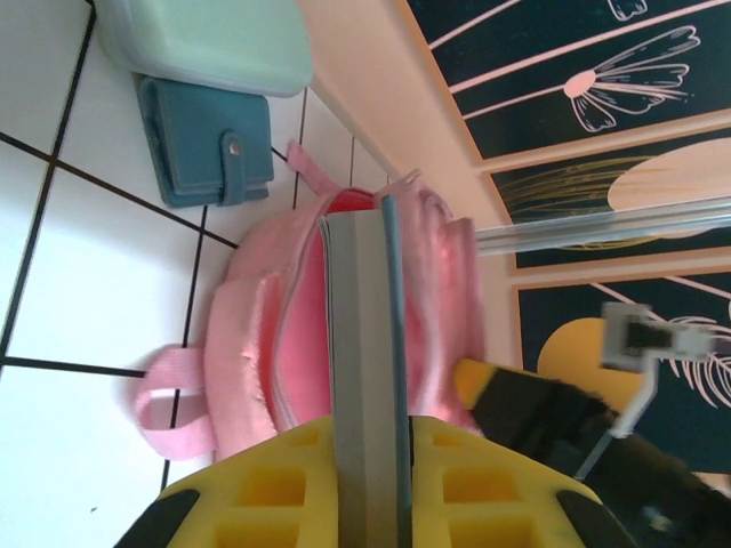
Compute the depth difference, the spot at <480, 104> minus the spot at <377, 249>. I need it in centimetres. Tell me briefly.
The spot at <480, 104> sits 47.1 cm further back.
Camera-to-thin blue-covered book seen at <366, 321> range? I need it in centimetres. Tell me briefly.
Maybe 6.8 cm.
Kindly provide the distance between the thin blue-covered book seen at <366, 321> and the spot at <451, 451>. I need it in centimetres. Tell me briefly.
Around 2.7 cm, point to point.
How far is the spot at <628, 512> from me, looking through this camera? I need it in centimetres. Tell me briefly.
23.4 cm from the camera.
